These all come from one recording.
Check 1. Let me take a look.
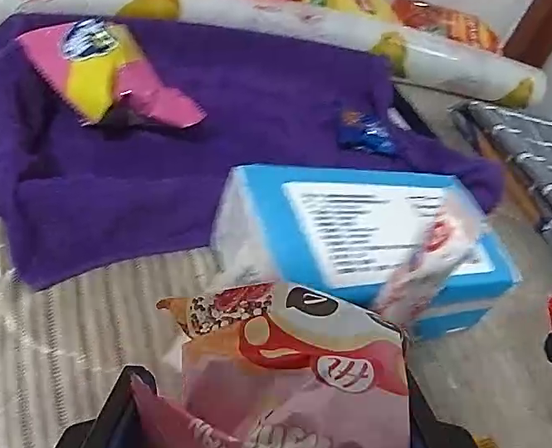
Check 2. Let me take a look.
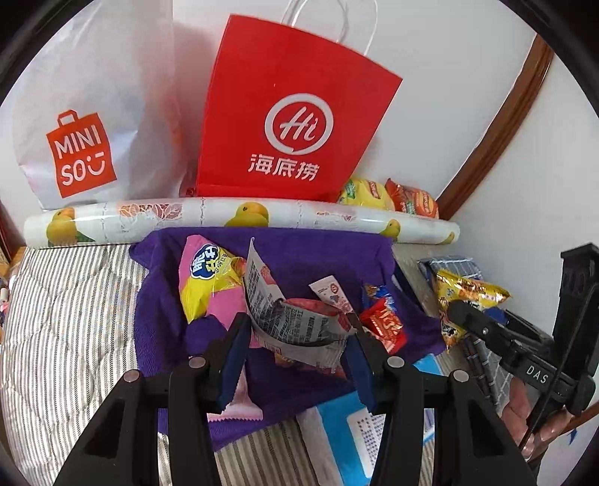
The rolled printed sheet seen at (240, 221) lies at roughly 0.26 meters from the camera.
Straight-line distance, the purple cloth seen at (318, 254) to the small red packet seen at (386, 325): 0.13 meters.
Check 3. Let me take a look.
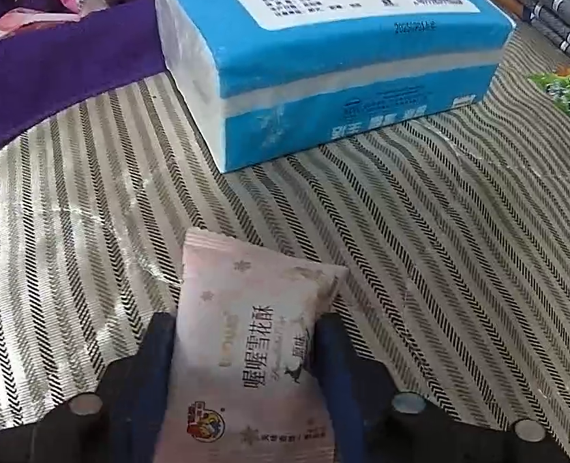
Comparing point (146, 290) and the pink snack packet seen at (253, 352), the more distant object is point (146, 290).
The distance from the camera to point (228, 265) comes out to 0.12 meters.
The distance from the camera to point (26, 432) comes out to 0.07 meters.
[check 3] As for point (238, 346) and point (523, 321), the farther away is point (523, 321).
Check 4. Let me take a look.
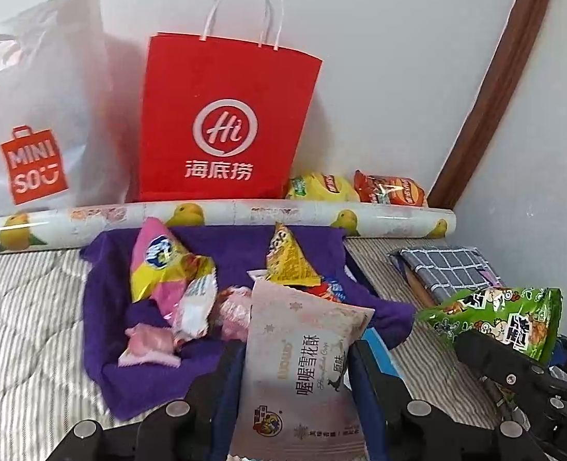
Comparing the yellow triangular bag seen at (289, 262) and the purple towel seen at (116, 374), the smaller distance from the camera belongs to the purple towel.
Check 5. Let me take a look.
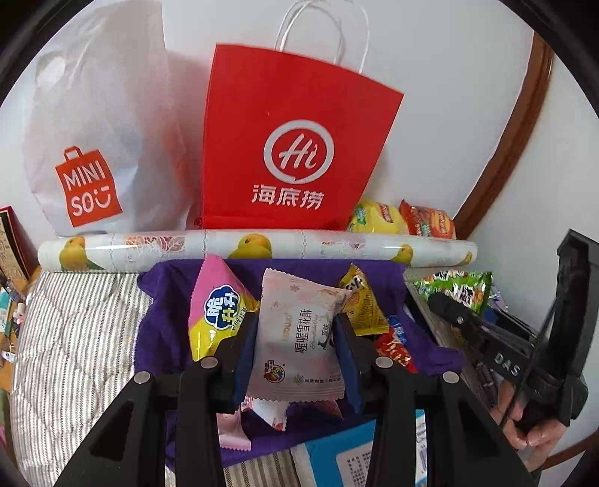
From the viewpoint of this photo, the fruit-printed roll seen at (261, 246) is 0.27 meters away.
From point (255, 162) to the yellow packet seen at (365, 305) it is 0.21 meters.
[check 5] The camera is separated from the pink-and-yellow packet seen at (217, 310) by 0.18 meters.
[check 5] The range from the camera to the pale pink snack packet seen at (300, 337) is 0.11 meters.
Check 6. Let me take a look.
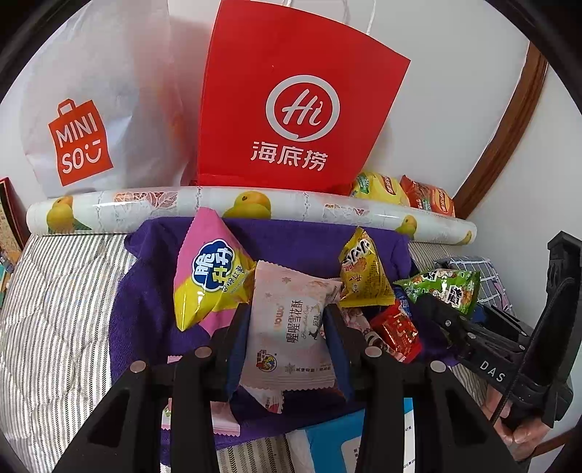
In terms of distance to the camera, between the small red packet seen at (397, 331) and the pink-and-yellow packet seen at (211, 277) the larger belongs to the small red packet.
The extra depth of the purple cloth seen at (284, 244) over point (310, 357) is 0.16 meters.
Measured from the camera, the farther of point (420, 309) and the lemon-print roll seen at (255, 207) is the lemon-print roll seen at (255, 207).
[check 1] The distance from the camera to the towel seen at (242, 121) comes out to 0.38 meters.
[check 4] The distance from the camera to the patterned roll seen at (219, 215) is 0.42 meters.
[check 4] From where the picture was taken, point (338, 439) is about 0.09 meters away.
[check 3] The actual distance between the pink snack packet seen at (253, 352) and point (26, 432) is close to 0.06 meters.
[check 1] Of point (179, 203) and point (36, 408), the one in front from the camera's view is point (36, 408).
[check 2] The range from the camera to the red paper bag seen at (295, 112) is 0.23 meters.
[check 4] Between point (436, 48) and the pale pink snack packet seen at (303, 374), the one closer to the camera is the pale pink snack packet seen at (303, 374).
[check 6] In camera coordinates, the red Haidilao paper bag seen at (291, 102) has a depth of 0.20 meters.
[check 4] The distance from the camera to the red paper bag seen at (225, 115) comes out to 0.39 meters.
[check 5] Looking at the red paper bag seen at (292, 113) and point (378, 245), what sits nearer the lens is the red paper bag seen at (292, 113).
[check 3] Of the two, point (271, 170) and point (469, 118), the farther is point (469, 118).
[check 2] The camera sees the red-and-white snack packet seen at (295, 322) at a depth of 0.09 meters.
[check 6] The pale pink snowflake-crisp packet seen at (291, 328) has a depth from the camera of 0.11 meters.
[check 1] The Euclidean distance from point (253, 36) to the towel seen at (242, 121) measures 0.10 meters.
